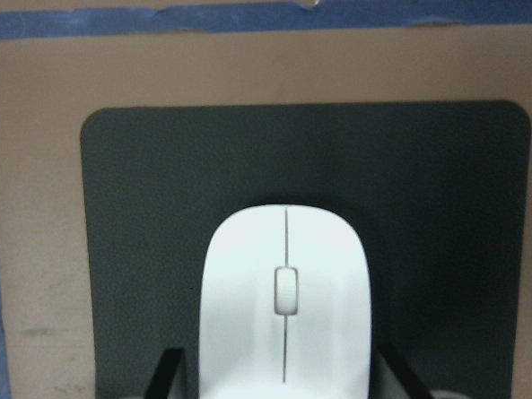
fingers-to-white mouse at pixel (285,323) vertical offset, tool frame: 2.3 cm up
